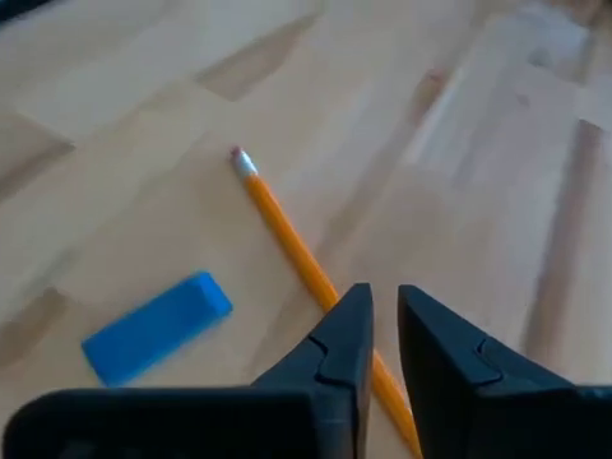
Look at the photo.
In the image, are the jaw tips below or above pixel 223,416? Above.
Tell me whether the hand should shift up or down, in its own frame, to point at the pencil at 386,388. Down.
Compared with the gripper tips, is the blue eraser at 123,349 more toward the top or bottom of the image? Bottom.
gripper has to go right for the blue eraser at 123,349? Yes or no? No.
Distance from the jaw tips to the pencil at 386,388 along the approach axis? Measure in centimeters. 2.8 centimeters.
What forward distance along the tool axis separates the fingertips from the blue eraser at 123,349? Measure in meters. 0.021 meters.
